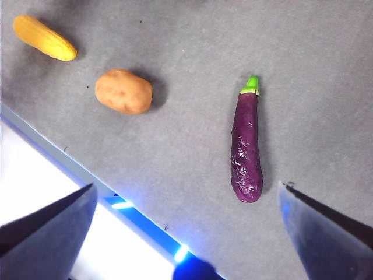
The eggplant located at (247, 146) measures 3 cm across.
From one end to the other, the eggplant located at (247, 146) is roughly 15 cm.
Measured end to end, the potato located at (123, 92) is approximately 8 cm.
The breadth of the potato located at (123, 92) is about 6 cm.
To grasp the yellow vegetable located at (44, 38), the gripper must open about 4 cm.
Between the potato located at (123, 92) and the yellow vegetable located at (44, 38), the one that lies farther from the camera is the yellow vegetable.
